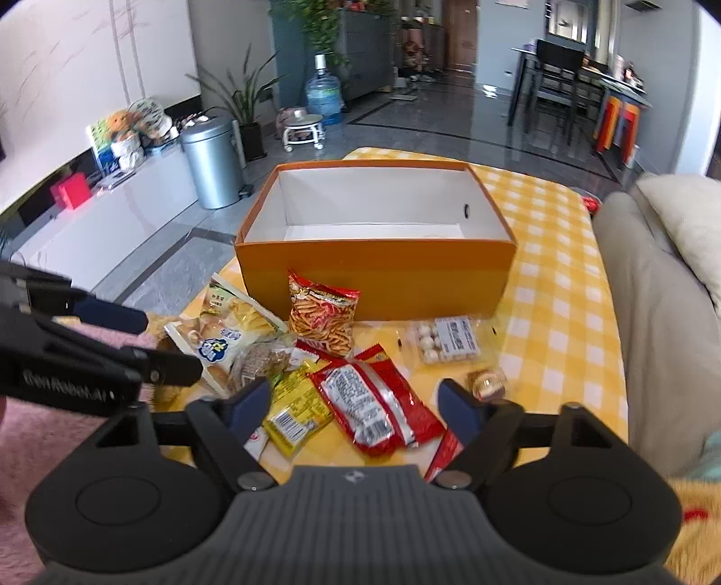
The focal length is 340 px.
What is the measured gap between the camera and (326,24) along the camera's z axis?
1929mm

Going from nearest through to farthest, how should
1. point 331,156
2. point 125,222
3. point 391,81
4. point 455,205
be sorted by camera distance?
point 455,205 < point 125,222 < point 331,156 < point 391,81

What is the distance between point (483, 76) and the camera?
3612 millimetres

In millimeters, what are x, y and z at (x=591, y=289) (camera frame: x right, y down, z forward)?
(356, -22, 423)

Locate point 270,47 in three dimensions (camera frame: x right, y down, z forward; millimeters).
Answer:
(-609, -1794, 1809)

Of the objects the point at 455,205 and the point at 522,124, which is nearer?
the point at 455,205

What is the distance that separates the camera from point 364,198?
50.3cm

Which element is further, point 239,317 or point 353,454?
point 239,317

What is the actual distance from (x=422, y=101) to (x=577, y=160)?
1732 mm

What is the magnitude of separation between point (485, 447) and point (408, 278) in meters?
0.286

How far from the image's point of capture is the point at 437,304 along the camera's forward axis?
1.223ft

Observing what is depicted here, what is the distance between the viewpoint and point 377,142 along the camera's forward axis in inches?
78.27

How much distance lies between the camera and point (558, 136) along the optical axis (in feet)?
7.719

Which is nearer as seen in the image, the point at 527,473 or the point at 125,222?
the point at 527,473

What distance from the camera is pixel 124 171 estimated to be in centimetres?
116.5

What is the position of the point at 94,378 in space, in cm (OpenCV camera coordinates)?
(-8.8, 2.5, 8.6)

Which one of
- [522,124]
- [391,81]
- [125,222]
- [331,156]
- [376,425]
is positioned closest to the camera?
[376,425]

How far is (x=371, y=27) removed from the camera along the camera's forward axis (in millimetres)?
2391

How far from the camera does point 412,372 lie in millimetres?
344

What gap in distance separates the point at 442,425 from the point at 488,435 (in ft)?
0.794

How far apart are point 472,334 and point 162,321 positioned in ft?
1.132

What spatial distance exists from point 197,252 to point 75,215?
0.581 metres
